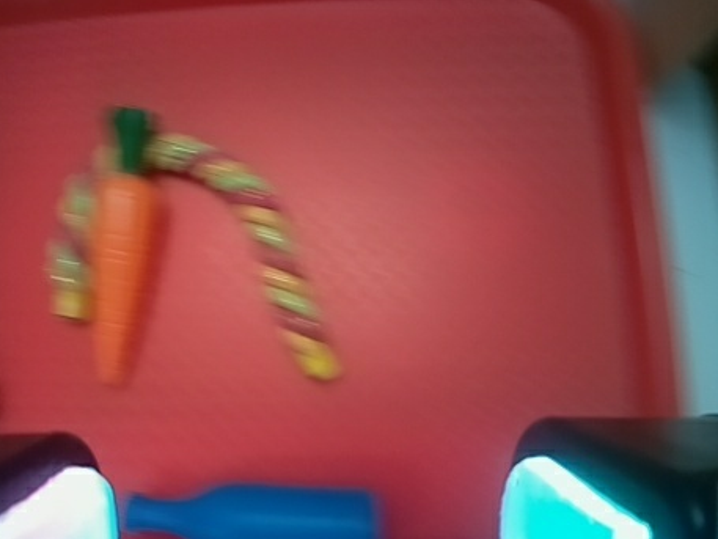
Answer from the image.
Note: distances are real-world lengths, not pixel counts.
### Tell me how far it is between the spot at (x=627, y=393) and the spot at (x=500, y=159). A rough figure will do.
Somewhere around 126mm.

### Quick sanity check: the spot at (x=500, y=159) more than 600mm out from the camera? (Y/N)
N

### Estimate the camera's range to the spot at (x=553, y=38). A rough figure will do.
Its depth is about 279mm.

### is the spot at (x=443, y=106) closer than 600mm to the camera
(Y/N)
Y

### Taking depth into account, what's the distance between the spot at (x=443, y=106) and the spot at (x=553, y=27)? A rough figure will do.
Looks like 75mm.

